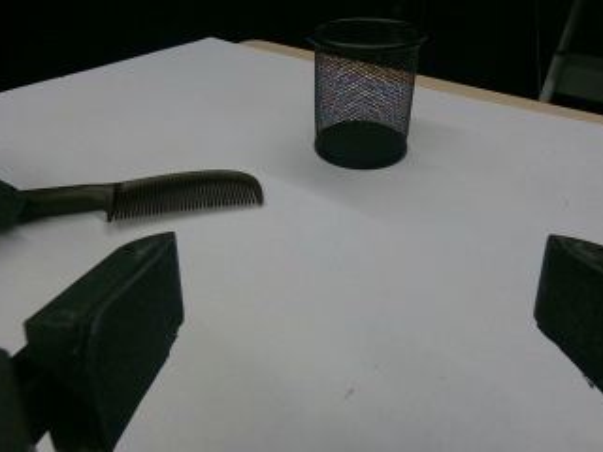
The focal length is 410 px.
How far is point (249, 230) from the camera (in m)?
0.279
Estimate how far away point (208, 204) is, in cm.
29.6
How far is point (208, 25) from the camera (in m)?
1.542
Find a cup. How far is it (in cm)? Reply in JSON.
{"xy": [364, 48], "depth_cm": 27.6}
